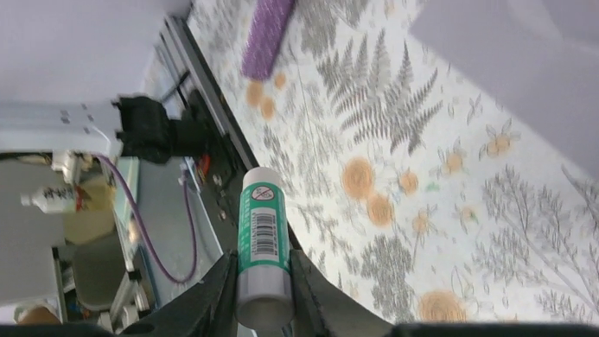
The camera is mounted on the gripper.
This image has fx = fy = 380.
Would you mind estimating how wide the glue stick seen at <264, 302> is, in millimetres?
18
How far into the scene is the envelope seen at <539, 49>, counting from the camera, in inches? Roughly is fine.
10
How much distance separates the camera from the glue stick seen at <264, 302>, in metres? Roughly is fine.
0.12
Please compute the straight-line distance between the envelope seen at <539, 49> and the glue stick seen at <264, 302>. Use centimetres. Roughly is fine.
27
